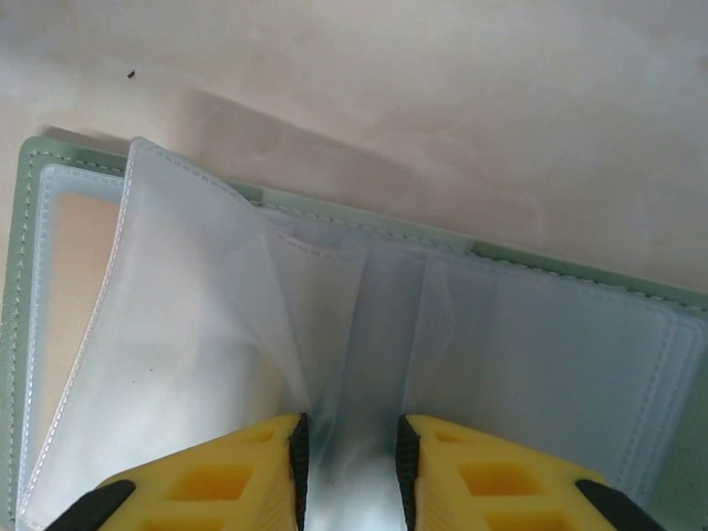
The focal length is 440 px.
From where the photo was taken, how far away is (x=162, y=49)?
0.09m

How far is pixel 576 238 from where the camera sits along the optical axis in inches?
3.22

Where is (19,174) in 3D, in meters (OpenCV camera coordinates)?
(-0.079, -0.023, 0.102)

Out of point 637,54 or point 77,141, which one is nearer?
point 637,54

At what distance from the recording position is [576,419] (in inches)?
3.15

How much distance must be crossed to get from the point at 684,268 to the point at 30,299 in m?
0.14

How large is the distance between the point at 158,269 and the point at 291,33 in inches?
2.18

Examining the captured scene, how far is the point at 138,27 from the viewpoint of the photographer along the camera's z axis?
3.58 inches

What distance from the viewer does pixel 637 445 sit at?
79 mm

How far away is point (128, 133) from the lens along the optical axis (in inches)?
3.75

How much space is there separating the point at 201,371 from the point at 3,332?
6.0 centimetres

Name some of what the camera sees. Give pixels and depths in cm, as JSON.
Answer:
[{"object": "tan card", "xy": [77, 254], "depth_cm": 9.8}]

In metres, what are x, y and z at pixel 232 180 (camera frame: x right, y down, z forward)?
(-0.026, -0.019, 0.092)

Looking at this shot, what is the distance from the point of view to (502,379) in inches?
3.26

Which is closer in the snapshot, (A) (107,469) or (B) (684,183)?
(B) (684,183)

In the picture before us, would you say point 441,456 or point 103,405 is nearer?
point 441,456

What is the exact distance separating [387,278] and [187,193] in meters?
0.04

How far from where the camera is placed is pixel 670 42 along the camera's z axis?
74 millimetres
